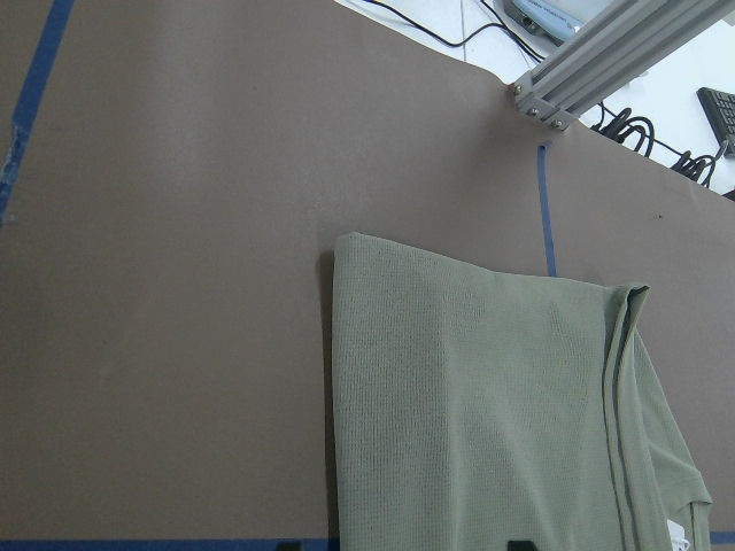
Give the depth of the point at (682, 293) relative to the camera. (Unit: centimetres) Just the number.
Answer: 56.4
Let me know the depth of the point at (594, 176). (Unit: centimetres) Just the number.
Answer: 54.9
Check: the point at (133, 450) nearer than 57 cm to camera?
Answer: Yes
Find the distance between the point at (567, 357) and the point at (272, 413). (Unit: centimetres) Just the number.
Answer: 25.8
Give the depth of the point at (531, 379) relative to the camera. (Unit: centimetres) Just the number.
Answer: 40.9
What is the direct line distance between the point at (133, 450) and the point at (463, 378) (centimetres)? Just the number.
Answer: 21.6
